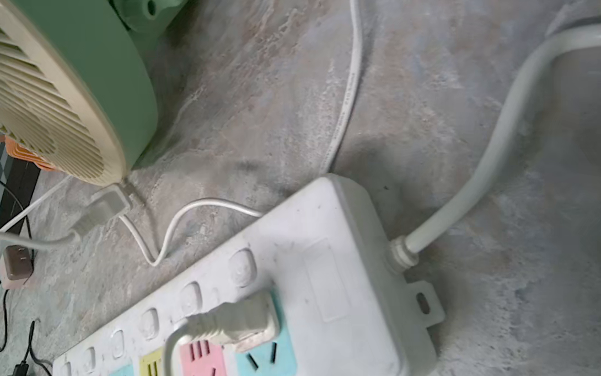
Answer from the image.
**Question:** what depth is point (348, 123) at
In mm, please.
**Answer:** 192 millimetres or so.

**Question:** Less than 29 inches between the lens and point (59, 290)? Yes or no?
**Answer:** yes

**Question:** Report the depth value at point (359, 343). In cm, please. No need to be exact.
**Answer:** Looks like 14 centimetres.

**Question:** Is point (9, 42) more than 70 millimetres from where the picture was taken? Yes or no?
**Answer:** yes

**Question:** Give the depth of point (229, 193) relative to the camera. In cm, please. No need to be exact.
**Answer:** 23 centimetres.

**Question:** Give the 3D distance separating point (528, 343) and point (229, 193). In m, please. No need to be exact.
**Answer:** Somewhere around 0.16 metres.

